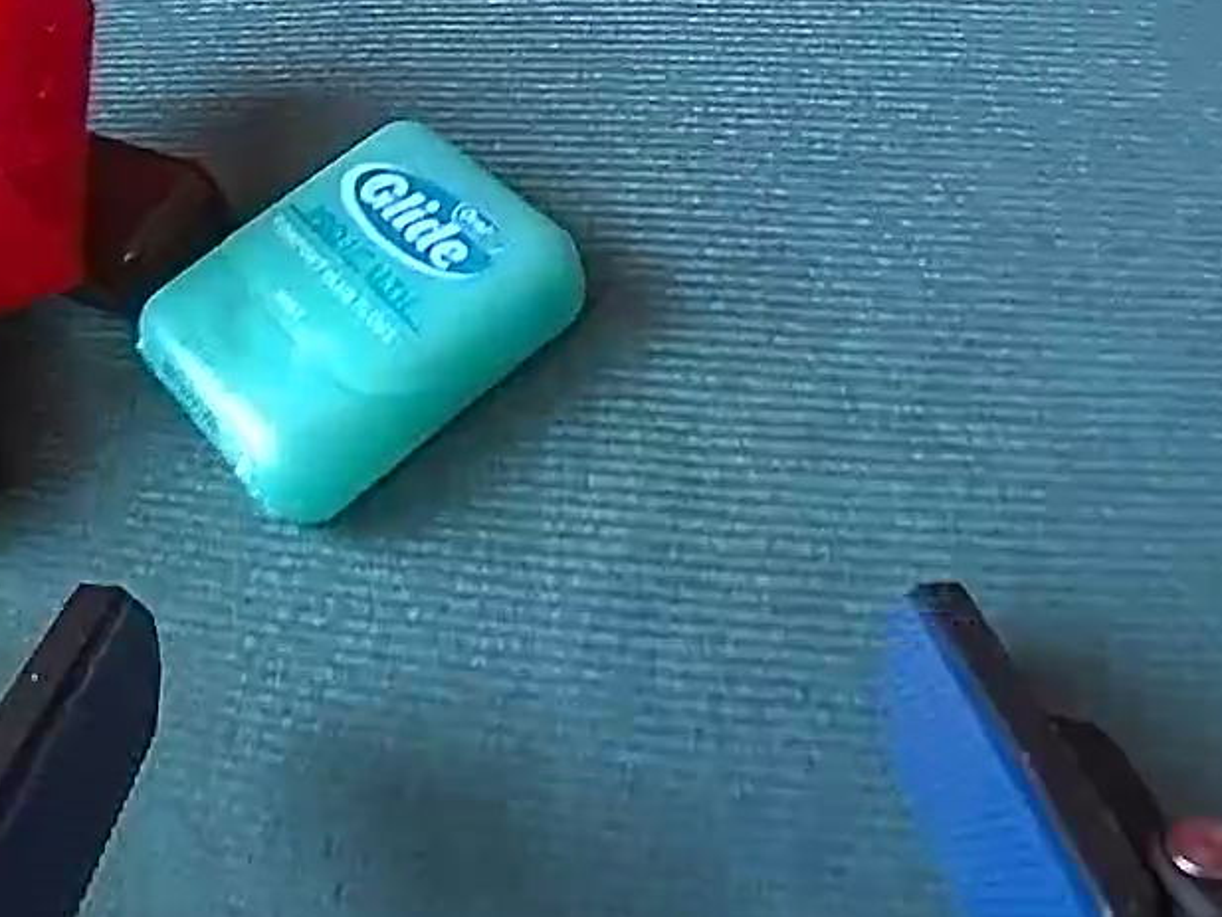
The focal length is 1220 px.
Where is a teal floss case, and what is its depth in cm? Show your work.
Pixel: (367, 311)
Edge pixels: (204, 439), (513, 190)
Size in pixels = √((513 − 204)² + (439 − 190)²) = 397 px
True size ≈ 4.9 cm
Distance from the camera = focal length × true size / size in pixels = 1220 × 4.9 / 397 = 15.1 cm
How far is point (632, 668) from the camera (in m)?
0.129
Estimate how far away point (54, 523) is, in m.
0.154
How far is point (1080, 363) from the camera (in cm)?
14.1
